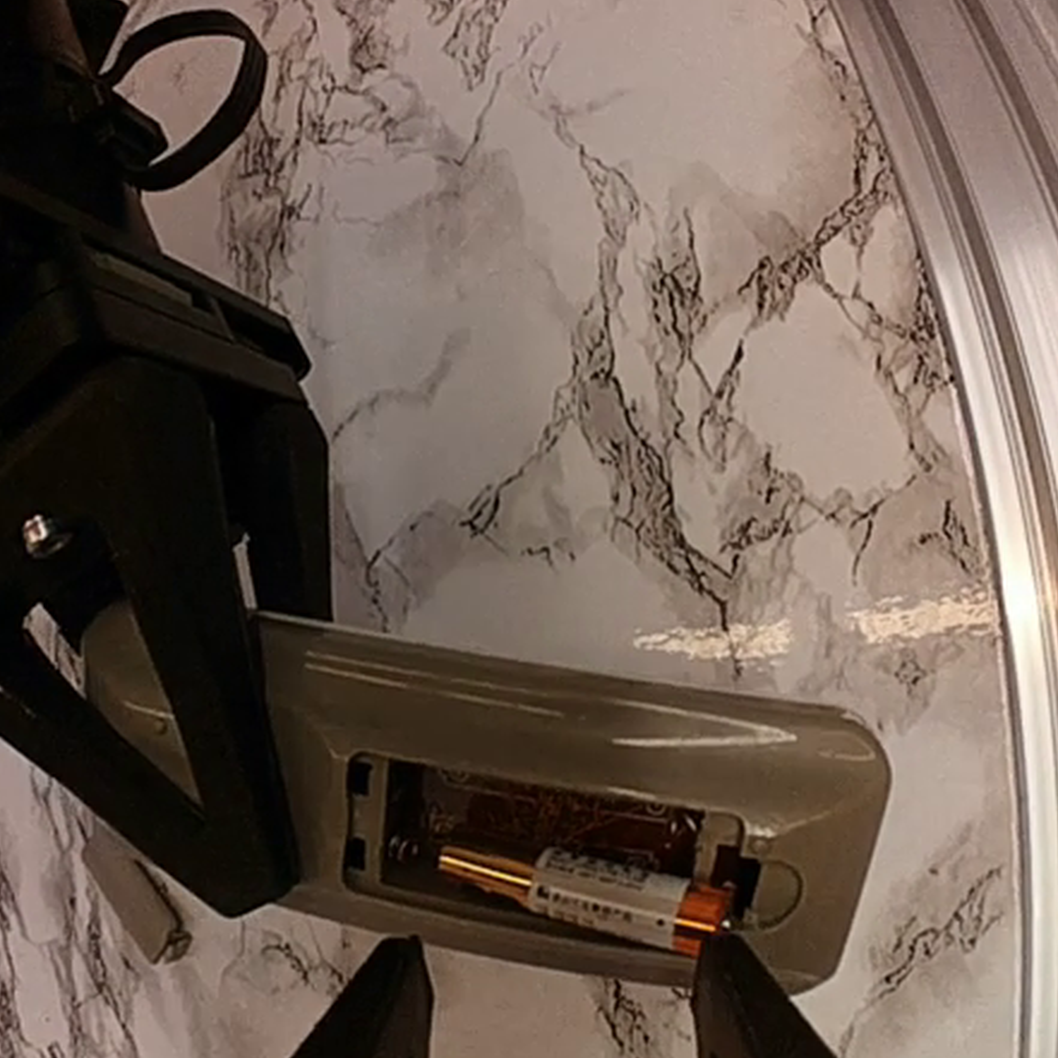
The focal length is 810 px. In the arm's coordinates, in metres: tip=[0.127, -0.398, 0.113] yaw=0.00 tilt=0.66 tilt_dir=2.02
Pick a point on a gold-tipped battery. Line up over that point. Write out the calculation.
Gold-tipped battery: pixel (663, 910)
Spot straight below the gripper: (596, 939)
Error right in the image ~ 0.010 m
Error up in the image ~ 0.005 m
Image right, in the arm's axes = (cos(yaw), sin(yaw)) = (cos(0.00), sin(0.00)) = (1.000, 0.000)
Image up, in the arm's axes = (-sin(yaw), cos(yaw)) = (0.000, 1.000)
Move = error right * image right + error up * image up = 0.010 * (1.000, 0.000) + 0.005 * (0.000, 1.000) = (0.010, 0.005) m
New position = tip + move = (0.127, -0.398) + (0.010, 0.005) = (0.137, -0.393) m
Length of the move = sqrt(0.010**2 + 0.005**2) = 0.011 m
Lined up already (within 0.02 m)? 0.011 < 0.02, so yes
